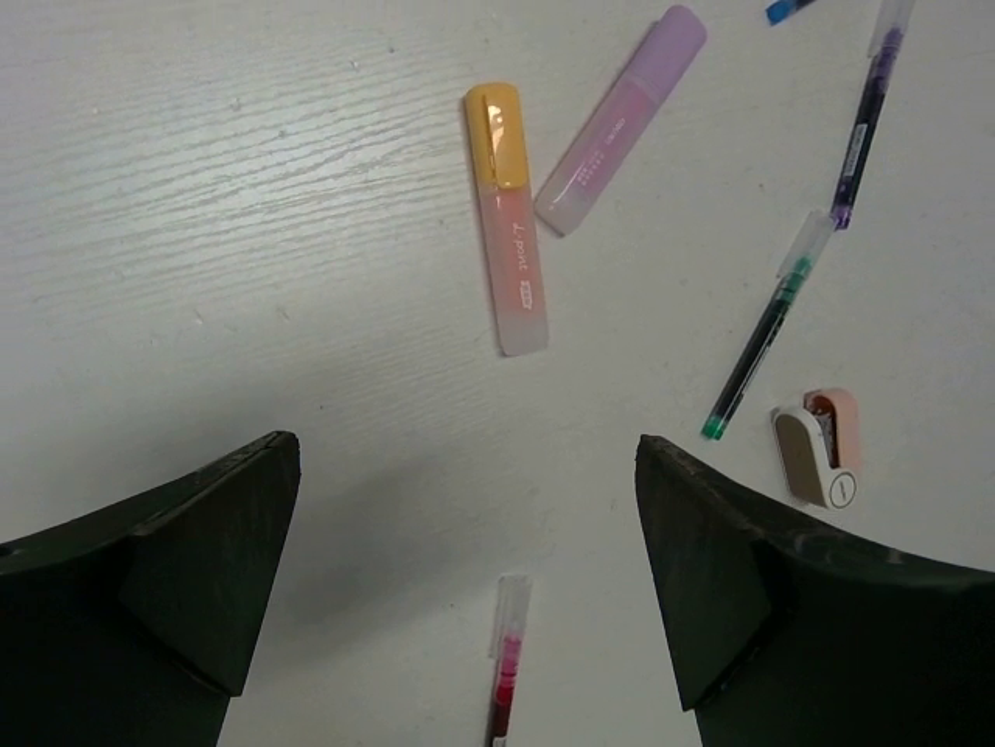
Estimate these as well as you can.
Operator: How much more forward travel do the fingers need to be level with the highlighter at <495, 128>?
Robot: 0.164 meters
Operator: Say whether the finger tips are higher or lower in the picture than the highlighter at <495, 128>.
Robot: lower
